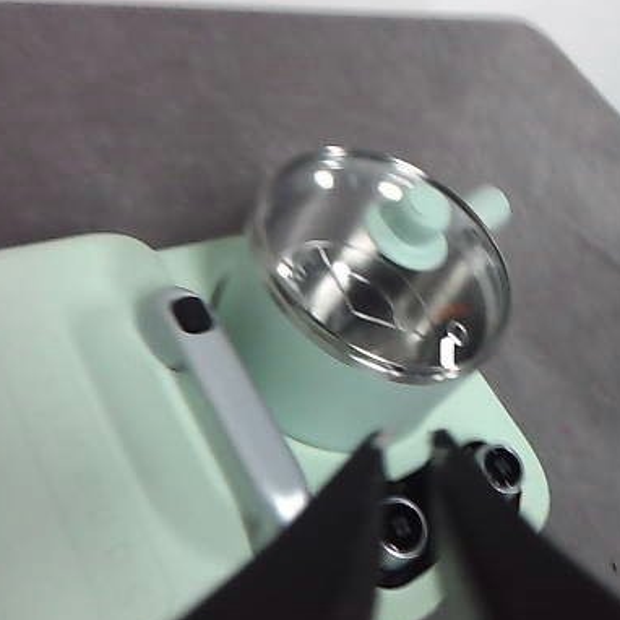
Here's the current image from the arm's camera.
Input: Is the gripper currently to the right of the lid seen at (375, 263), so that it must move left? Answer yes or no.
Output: yes
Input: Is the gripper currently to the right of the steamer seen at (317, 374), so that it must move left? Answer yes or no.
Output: yes
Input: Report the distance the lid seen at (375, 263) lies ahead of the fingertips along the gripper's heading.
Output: About 269 millimetres, forward only.
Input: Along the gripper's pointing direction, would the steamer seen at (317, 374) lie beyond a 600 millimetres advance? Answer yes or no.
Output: no
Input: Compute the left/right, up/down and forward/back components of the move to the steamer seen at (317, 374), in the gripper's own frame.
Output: It's 47 millimetres to the left, 104 millimetres down and 226 millimetres forward in the gripper's frame.
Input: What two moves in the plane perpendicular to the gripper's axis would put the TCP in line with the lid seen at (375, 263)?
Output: The in-plane displacement from the gripper axis to the lid seen at (375, 263) amounts to 19 millimetres to the left and 60 millimetres down.
